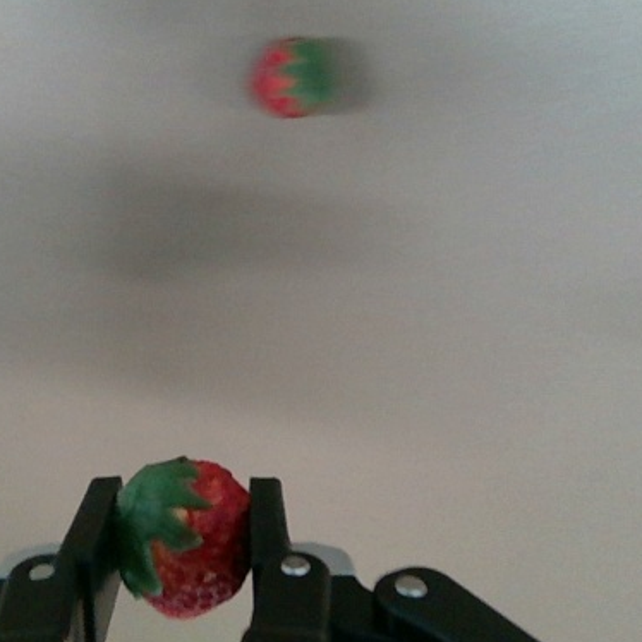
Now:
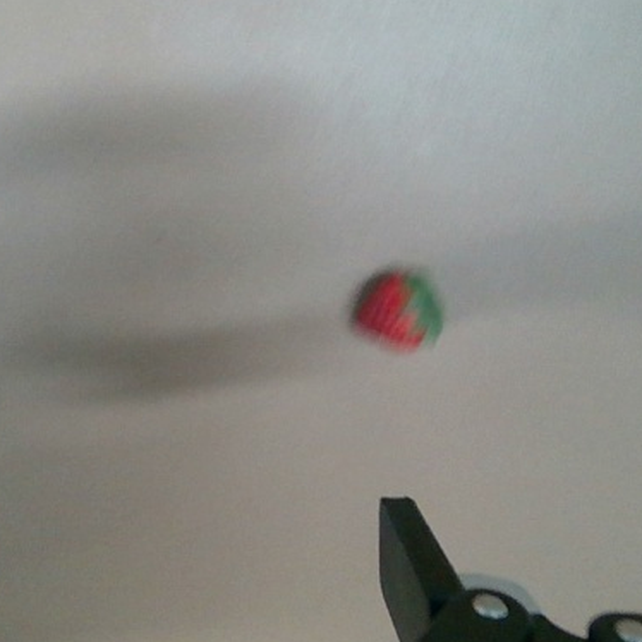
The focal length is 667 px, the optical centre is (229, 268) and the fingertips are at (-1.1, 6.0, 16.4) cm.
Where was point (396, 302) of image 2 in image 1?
[274, 71]
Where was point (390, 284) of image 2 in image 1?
[273, 54]
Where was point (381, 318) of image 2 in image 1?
[259, 83]
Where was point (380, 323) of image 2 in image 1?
[257, 88]
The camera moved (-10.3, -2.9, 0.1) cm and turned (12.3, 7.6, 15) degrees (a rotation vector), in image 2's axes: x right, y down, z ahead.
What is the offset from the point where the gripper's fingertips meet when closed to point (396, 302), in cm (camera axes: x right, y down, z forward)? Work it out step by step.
In image 1: (274, 71)
Lens distortion: small
With the camera's turn undone = (274, 71) rotated by (-12.3, -7.6, -15) degrees = (154, 224)
Disparity in x = 154 - 396 = -242 px
Pixels from centre = 154 - 229 = -75 px
Depth = (focal length · move right - pixels from centre · move ahead) / disparity = (667 · (-10.3) - (-75) · 0.1) / (-242) = (-6870.1 - (-7.5)) / (-242) = -6862.6 / (-242) = 28.4 cm
Right of the camera = (x - centre x) · depth / focal length = (396 - 229) · 28.4 / 667 = 7.1 cm
Down from the camera = (y - centre y) · depth / focal length = (302 - 268) · 28.4 / 667 = 1.4 cm
Offset = (right, down, depth) - fingertips = (7.1, 1.4, 28.4) - (-1.1, 6.0, 16.4) = (8.2, -4.6, 12.0) cm
Between the fingers? no
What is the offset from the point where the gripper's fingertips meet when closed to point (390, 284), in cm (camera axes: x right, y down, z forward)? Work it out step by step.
In image 1: (273, 54)
Lens distortion: small
With the camera's turn undone = (273, 54) rotated by (-12.3, -7.6, -15) degrees = (149, 209)
Disparity in x = 149 - 390 = -241 px
Pixels from centre = 149 - 229 = -80 px
Depth = (focal length · move right - pixels from centre · move ahead) / disparity = (667 · (-10.3) - (-80) · 0.1) / (-241) = (-6870.1 - (-8)) / (-241) = -6862.1 / (-241) = 28.5 cm
Right of the camera = (x - centre x) · depth / focal length = (390 - 229) · 28.5 / 667 = 6.9 cm
Down from the camera = (y - centre y) · depth / focal length = (284 - 268) · 28.5 / 667 = 0.7 cm
Offset = (right, down, depth) - fingertips = (6.9, 0.7, 28.5) - (-1.1, 6.0, 16.4) = (8.0, -5.3, 12.1) cm
Between the fingers? no
